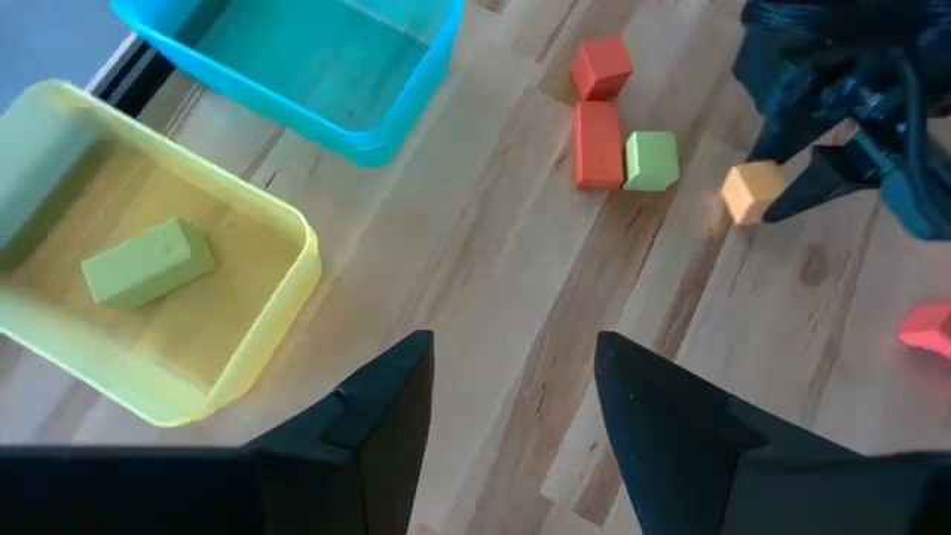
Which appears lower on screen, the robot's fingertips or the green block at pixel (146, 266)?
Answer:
The robot's fingertips.
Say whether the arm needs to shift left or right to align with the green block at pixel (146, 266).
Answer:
Left.
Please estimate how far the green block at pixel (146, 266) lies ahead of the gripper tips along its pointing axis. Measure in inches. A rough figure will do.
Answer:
7 inches.
